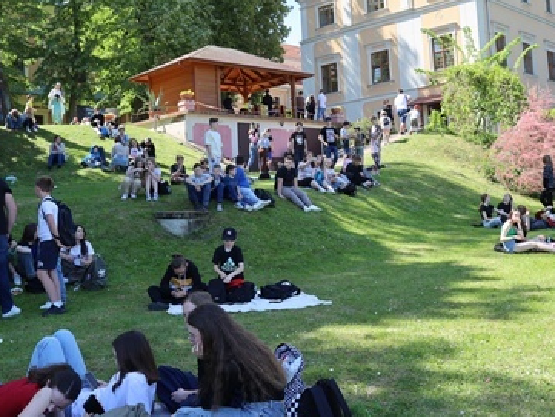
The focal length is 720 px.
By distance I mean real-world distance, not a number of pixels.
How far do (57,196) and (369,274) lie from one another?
27.2ft

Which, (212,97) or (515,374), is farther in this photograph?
(212,97)

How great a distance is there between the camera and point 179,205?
15.7 m

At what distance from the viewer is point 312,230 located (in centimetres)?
1623

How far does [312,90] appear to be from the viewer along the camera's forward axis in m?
47.5

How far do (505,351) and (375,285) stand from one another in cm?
444

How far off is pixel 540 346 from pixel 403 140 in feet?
79.9

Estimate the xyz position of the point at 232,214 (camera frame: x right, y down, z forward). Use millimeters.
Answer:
(-980, 131, 15770)

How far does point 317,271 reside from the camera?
1334 cm

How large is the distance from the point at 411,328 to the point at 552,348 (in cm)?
154

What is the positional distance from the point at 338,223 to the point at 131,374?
41.0ft

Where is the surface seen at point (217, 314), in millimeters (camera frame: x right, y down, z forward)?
(-392, 691, 4719)

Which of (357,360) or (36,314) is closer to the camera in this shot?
(357,360)

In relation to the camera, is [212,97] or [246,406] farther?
[212,97]

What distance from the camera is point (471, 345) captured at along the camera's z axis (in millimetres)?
6827

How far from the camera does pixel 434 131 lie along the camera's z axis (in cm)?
3182

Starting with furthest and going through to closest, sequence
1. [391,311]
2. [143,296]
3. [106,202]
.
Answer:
[106,202] > [143,296] > [391,311]

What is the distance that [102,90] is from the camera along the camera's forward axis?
117 ft

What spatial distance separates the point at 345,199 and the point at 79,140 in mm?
10023

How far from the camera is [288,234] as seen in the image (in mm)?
15559

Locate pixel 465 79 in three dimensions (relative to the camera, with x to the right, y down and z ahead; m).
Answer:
(8.11, -5.59, 30.89)

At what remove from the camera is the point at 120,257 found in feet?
43.0

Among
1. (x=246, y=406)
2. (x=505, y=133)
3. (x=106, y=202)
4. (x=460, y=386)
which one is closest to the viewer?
(x=246, y=406)
